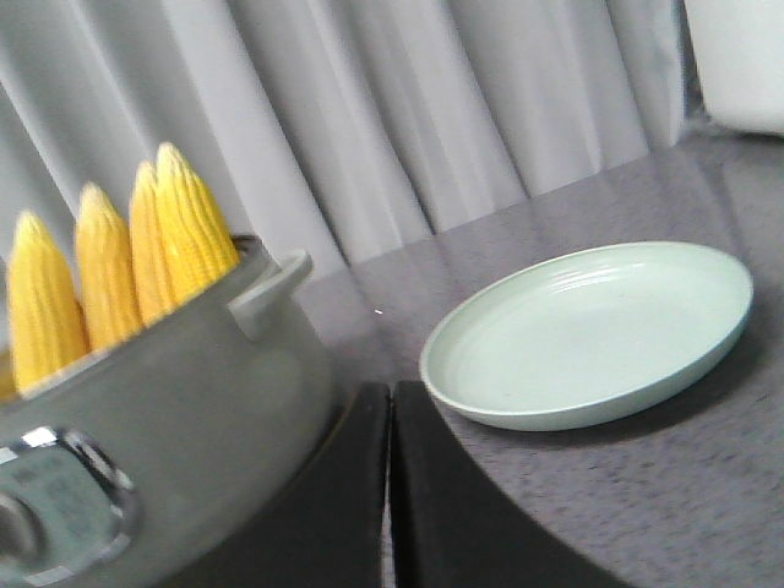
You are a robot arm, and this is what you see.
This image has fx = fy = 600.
Operator: If I flick the corn sideways toward whichever left-or-right border of the image is farthest, does it go left or right? Answer in JSON.
Robot: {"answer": "right"}
Operator: In the picture, is moving to the pot near (151,447) from the centre a move away from or towards the left edge? Answer in JSON.
Robot: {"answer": "towards"}
